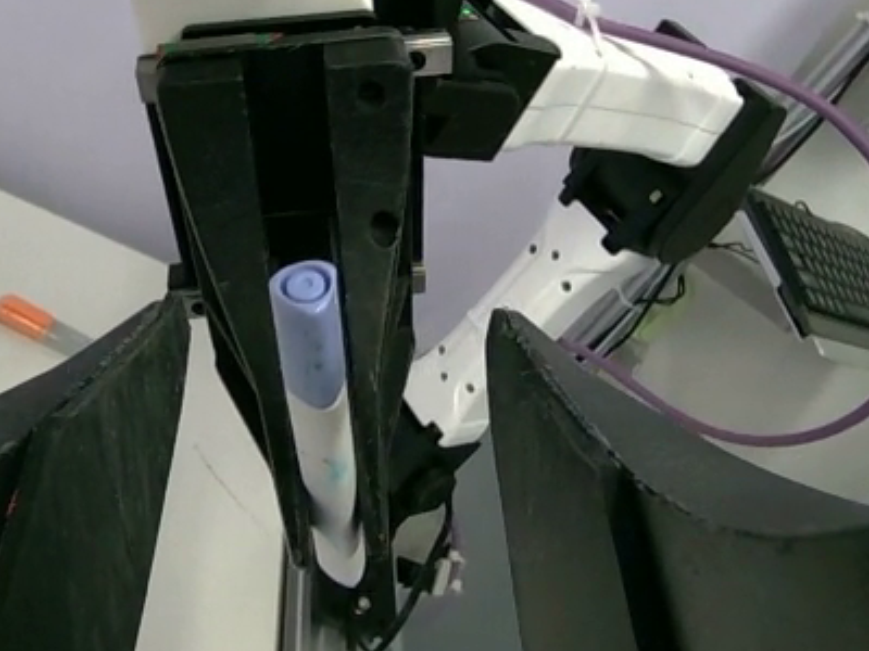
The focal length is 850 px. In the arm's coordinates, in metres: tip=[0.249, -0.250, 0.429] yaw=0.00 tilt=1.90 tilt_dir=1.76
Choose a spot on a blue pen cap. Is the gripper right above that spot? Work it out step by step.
Blue pen cap: pixel (303, 291)
Where the gripper would land: (332, 330)
Error right in the image ≈ -0.007 m
Error up in the image ≈ 0.004 m
Image right, in the arm's axes = (cos(yaw), sin(yaw)) = (cos(0.00), sin(0.00)) = (1.000, 0.000)
Image up, in the arm's axes = (-sin(yaw), cos(yaw)) = (0.000, 1.000)
Move = error right · image right + error up · image up = -0.007 · (1.000, 0.000) + 0.004 · (0.000, 1.000) = (-0.007, 0.004) m
New position = tip + move = (0.249, -0.250) + (-0.007, 0.004) = (0.242, -0.246) m
Distance to move = √((-0.007)² + 0.004²) = 0.008 m
Lined up (within 0.02 m)? 0.008 < 0.02, so yes
